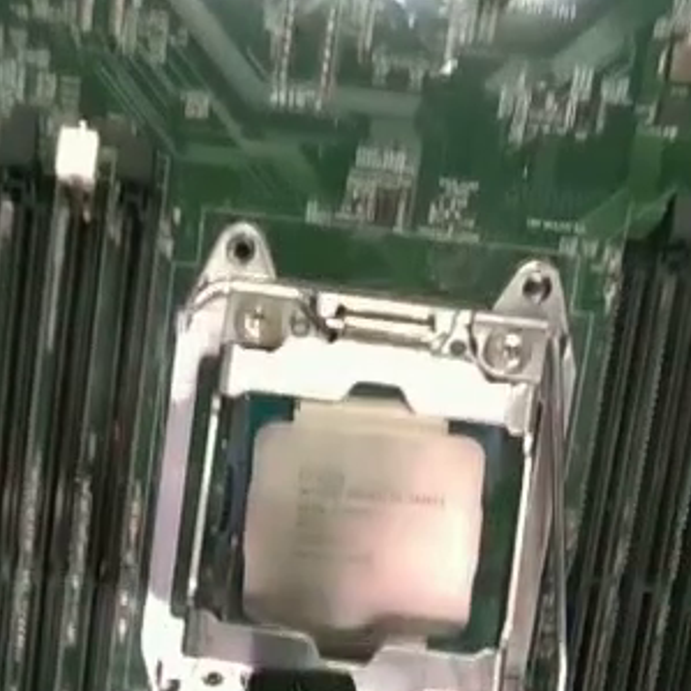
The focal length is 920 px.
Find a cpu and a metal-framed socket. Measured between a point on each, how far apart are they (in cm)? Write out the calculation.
Cpu: pixel (361, 528), depth ≈ 17.4 cm
Metal-framed socket: pixel (199, 486), depth ≈ 17.9 cm
Gap across the image ≈ 3.2 cm
Depth gap = 17.9 - 17.4 = 0.5 cm
Total distance = √(gap across the image² + depth gap²) = √(3.2² + 0.5²) = 3.2 cm
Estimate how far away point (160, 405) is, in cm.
17.8
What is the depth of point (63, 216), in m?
0.168
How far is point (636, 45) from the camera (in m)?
0.170
